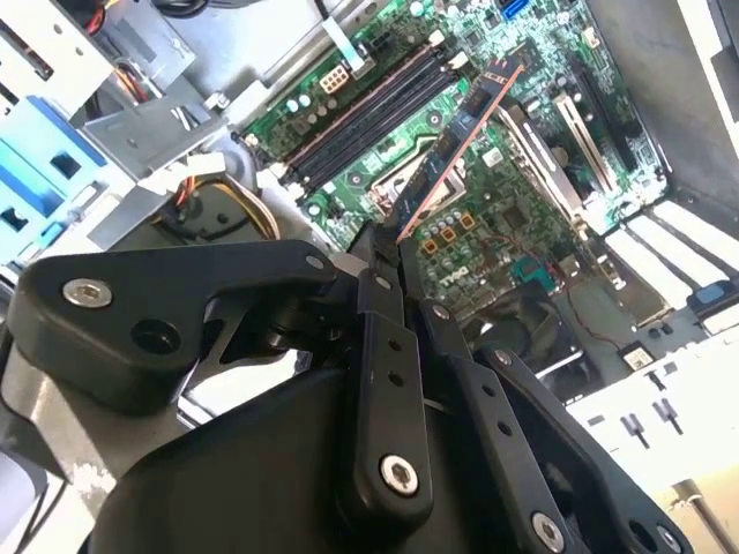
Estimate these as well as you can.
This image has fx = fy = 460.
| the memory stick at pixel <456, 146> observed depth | 16 cm |
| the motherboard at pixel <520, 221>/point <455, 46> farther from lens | the motherboard at pixel <520, 221> |
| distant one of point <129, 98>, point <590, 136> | point <590, 136> |
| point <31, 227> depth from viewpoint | 22 cm |
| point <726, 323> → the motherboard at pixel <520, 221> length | 16 cm |
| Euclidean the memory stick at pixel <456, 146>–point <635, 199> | 27 cm |
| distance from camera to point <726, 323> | 26 cm |
